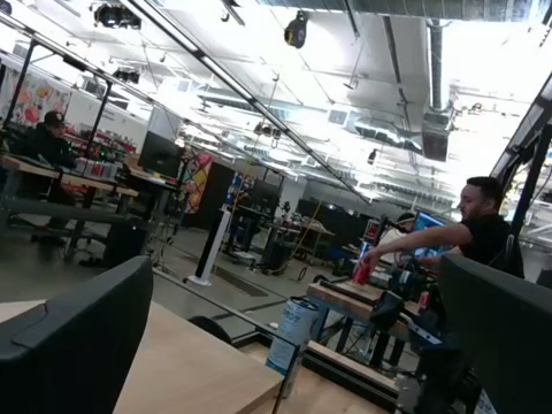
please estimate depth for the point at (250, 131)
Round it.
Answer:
5.5 m
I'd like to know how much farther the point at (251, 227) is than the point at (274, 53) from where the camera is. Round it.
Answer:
1.0 m
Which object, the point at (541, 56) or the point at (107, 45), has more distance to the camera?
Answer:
the point at (107, 45)
